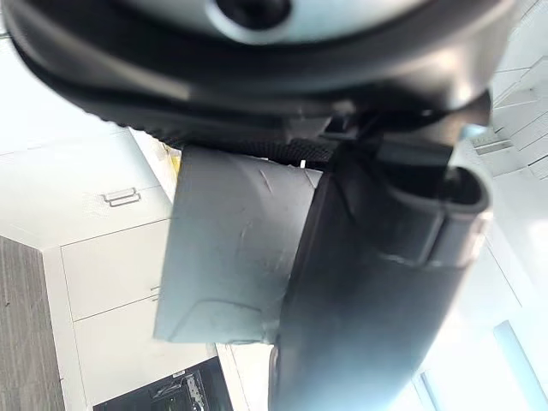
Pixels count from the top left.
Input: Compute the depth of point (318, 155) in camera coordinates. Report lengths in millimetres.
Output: About 103 mm.
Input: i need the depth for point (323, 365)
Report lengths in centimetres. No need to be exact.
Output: About 8 cm.
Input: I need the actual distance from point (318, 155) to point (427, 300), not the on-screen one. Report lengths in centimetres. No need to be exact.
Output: About 6 cm.
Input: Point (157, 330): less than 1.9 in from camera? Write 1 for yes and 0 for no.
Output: 0
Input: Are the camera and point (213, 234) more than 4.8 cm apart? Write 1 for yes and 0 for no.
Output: 1
